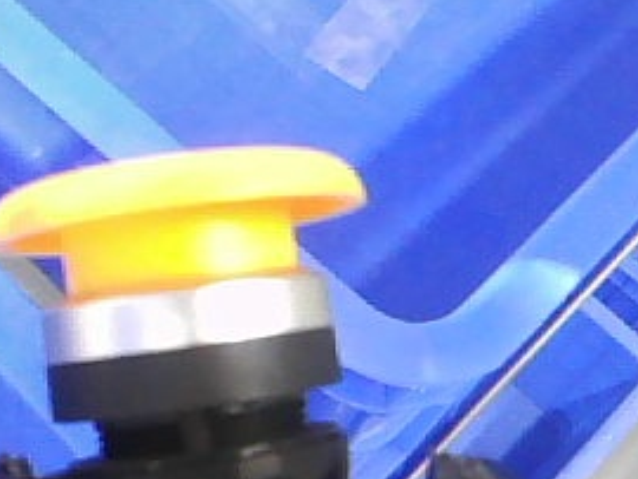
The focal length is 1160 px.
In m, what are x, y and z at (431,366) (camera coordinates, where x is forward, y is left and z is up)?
(0.249, -0.024, -0.027)

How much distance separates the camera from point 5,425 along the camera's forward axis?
0.868ft

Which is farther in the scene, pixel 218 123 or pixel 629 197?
pixel 218 123

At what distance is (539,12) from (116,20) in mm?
186

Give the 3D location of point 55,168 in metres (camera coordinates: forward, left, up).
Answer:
(0.274, 0.063, 0.017)

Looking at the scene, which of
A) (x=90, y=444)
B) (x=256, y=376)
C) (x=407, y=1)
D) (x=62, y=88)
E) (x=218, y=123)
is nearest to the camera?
(x=256, y=376)

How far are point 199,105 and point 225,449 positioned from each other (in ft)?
1.26

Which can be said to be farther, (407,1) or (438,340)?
(407,1)

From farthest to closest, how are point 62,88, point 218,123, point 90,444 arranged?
point 218,123
point 62,88
point 90,444

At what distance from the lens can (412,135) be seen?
1.572ft

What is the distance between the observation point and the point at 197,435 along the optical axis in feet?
0.29

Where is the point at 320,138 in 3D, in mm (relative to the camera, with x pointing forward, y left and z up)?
(469, 0, 41)

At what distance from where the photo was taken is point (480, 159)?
0.48 meters

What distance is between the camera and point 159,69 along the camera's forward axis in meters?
0.47

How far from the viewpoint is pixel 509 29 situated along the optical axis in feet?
1.69

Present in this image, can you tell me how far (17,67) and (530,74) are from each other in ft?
0.96

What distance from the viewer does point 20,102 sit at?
0.895 feet

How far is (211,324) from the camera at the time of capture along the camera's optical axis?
0.283 ft

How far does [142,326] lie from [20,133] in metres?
0.20

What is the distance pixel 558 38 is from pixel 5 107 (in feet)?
1.01

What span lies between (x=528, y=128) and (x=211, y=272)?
0.42 m

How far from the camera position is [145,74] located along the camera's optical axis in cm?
46.4

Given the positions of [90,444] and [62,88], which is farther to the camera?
[62,88]
